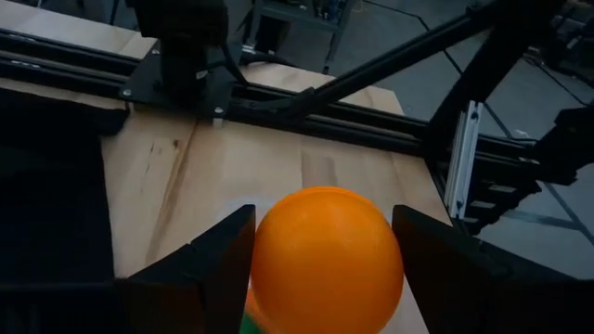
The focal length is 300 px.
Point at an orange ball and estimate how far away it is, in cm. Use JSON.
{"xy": [329, 274], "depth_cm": 8.8}
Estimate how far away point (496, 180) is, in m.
0.479
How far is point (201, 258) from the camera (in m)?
0.067
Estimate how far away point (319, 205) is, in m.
0.096
